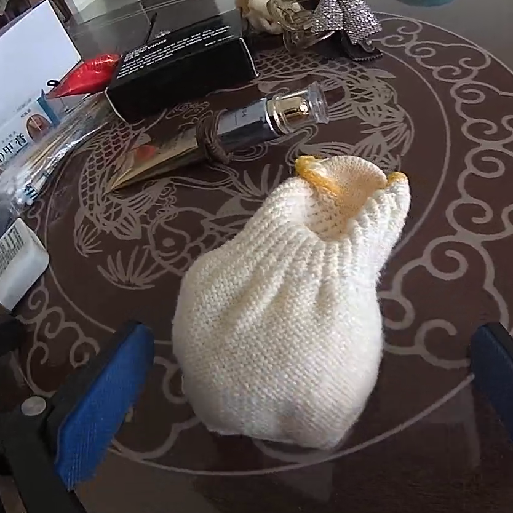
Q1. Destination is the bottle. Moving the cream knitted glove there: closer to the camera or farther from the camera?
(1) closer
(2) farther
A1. (2) farther

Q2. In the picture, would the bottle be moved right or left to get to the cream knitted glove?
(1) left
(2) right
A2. (2) right

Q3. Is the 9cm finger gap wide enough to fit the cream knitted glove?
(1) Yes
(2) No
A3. (1) Yes

